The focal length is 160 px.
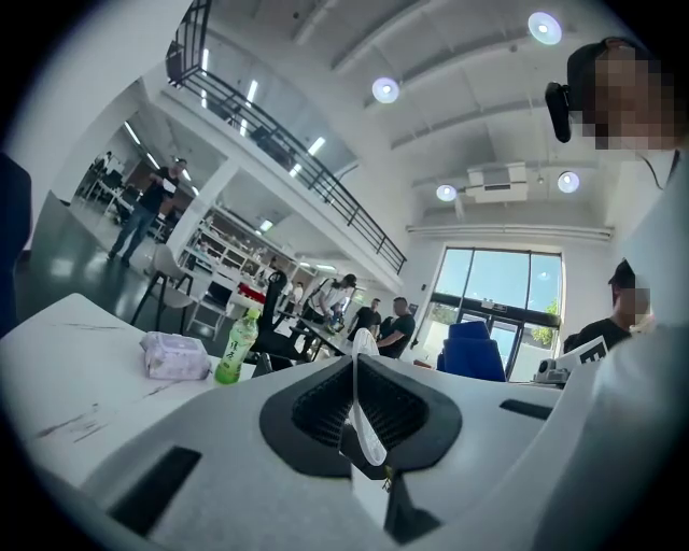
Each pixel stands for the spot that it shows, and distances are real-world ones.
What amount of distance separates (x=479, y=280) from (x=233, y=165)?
6.096 metres

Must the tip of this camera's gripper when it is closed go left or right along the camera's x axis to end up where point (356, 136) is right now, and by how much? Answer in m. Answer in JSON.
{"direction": "right", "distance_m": 0.185}

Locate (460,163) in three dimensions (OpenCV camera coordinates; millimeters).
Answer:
(3149, -3206, 3569)

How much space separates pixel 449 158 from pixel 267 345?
585.2cm

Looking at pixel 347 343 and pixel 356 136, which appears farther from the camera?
pixel 356 136

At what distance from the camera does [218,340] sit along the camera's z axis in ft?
5.244

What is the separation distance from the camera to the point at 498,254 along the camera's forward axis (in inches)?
145.13

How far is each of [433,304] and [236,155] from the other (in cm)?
567.6

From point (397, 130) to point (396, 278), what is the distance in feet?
14.509

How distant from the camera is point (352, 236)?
367.6cm

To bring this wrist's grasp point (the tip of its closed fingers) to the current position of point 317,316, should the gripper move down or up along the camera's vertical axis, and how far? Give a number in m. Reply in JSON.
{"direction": "down", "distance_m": 0.574}

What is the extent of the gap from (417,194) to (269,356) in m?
6.484

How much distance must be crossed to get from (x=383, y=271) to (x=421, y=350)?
241.3cm

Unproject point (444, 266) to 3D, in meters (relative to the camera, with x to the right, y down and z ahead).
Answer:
(3.001, -0.279, 4.765)

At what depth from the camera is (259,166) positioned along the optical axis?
89.70 inches

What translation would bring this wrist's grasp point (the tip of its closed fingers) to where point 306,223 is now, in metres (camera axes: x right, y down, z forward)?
(-0.932, -1.160, 3.208)

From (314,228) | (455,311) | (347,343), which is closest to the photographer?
(347,343)

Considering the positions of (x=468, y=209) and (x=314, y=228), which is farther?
(x=468, y=209)

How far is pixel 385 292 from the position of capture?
5367mm

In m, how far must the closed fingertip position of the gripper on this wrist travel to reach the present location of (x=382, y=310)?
5.219

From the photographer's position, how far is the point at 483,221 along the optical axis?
3822 mm

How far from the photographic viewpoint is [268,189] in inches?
98.20

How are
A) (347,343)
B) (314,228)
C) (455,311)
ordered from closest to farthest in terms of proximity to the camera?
(347,343), (314,228), (455,311)

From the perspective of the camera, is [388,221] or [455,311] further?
[388,221]

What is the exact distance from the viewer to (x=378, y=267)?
440.2cm

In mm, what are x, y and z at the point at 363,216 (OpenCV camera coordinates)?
(375, -1609, 4329)

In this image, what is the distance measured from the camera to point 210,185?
1.892m
